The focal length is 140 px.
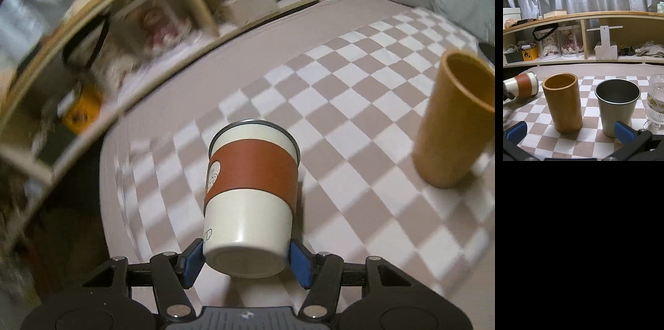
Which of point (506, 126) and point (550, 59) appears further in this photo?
point (550, 59)

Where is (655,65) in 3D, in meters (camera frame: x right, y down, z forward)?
(0.425, -0.095, 0.717)

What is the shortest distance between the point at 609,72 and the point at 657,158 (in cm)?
60.4

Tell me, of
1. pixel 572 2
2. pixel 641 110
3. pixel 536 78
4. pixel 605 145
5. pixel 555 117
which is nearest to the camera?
pixel 605 145

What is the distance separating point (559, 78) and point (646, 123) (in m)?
0.230

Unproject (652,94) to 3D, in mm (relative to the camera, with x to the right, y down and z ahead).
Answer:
(122, 23, 219)

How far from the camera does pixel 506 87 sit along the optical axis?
34.6 centimetres

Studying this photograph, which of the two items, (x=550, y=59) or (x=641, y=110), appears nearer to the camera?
(x=641, y=110)

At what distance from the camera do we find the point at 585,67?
0.734m

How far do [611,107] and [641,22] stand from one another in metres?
0.913

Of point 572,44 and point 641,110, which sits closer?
point 641,110

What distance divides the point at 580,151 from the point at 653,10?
110.7 cm

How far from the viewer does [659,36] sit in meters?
0.900

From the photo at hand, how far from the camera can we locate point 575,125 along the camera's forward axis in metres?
0.288

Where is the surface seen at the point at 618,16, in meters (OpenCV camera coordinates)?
(0.199, -0.352, 0.670)

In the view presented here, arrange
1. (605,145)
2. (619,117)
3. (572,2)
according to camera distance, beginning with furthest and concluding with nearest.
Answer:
(572,2) → (605,145) → (619,117)

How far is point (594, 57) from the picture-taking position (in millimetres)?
856

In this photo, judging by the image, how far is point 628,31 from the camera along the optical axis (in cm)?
93.0

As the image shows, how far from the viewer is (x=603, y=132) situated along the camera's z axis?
283 millimetres

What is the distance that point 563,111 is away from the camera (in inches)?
10.25

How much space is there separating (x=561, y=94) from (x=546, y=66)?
0.653 meters

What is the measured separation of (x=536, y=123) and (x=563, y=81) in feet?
0.453

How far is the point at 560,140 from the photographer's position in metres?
0.273
